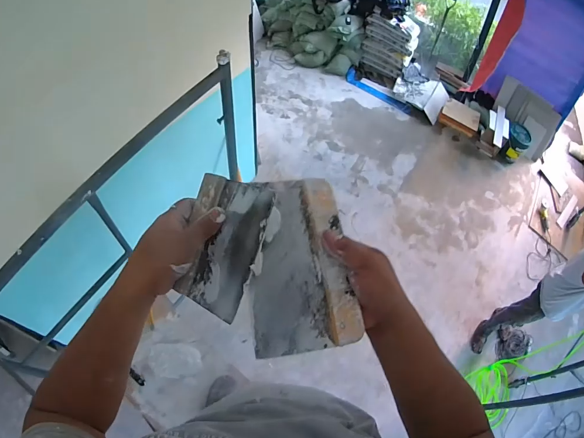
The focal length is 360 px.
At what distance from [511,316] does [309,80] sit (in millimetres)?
2530

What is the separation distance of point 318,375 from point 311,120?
1.97 meters

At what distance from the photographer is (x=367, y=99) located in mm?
3080

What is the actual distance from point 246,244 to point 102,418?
283mm

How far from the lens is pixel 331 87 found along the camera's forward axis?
3.19m

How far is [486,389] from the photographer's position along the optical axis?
196.0 centimetres

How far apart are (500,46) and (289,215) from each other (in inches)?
132.87

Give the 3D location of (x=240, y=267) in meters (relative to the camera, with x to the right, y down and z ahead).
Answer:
(-0.052, 0.050, 0.367)

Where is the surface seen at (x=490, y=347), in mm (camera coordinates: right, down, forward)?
(1410, 883, 2104)

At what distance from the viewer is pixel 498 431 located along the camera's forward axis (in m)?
1.88

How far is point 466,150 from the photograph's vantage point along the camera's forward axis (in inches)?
108.67

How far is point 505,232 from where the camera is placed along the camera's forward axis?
8.300 feet

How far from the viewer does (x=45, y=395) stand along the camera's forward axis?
298 millimetres

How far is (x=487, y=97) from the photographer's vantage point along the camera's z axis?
298.3cm

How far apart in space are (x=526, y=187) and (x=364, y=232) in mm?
1630

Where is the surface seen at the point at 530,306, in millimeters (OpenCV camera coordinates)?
(1391, 508, 1687)

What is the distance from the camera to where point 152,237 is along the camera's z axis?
38.2 cm

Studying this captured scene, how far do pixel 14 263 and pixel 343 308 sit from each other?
2.580 ft
